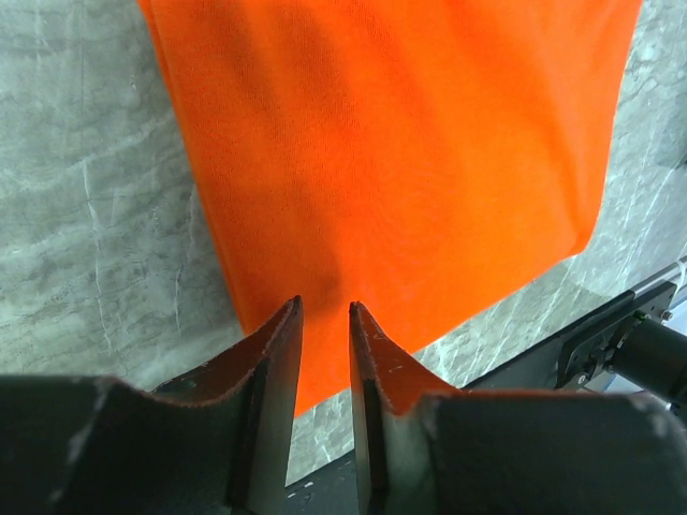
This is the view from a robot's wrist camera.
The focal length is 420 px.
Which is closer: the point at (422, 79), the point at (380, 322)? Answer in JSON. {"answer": "point at (422, 79)"}
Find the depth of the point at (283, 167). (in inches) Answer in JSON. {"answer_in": 5.7}
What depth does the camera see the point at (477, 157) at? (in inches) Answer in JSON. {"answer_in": 7.6}
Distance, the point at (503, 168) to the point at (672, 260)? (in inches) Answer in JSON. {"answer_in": 14.1}
